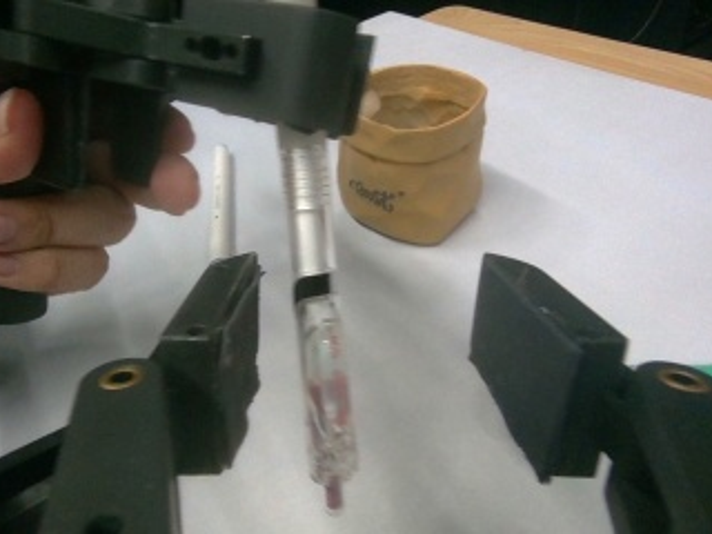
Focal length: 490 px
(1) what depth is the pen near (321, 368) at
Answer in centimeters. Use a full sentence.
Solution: Relative to the camera, the pen near (321, 368) sits at a depth of 11.5 cm.
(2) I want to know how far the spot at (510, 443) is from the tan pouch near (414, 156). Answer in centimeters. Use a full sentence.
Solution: Measured in 3D, the distance from the spot at (510, 443) to the tan pouch near (414, 156) is 13.5 cm.
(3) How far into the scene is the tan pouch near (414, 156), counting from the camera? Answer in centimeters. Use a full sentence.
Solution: The z-distance from the camera to the tan pouch near (414, 156) is 23.9 cm.
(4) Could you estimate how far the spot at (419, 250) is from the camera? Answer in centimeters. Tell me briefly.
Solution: The spot at (419, 250) sits 28.2 cm from the camera.
